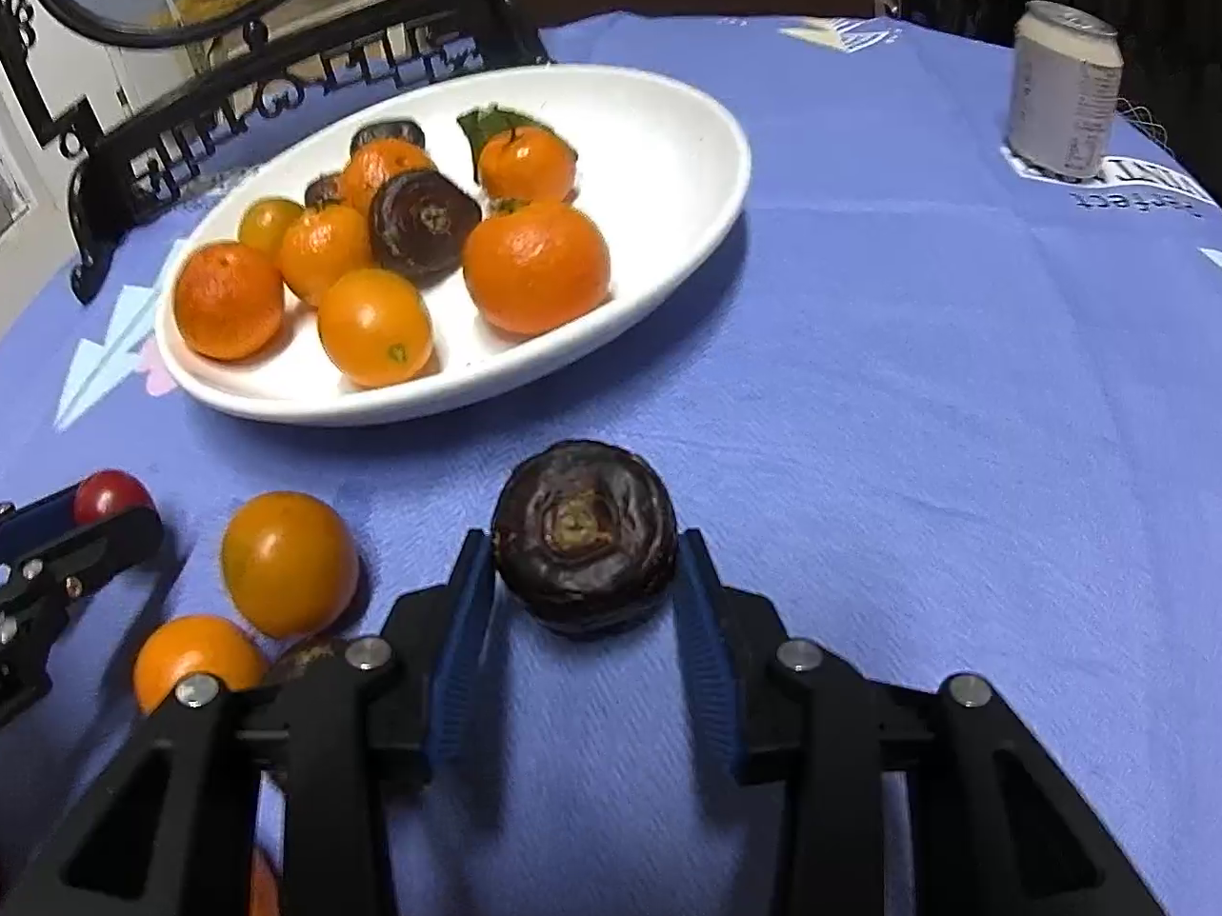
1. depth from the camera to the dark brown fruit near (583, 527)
11.7 centimeters
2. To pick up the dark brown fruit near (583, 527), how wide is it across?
3.8 centimeters
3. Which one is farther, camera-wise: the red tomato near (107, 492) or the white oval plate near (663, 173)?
the white oval plate
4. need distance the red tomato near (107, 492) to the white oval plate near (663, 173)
24.5 centimeters
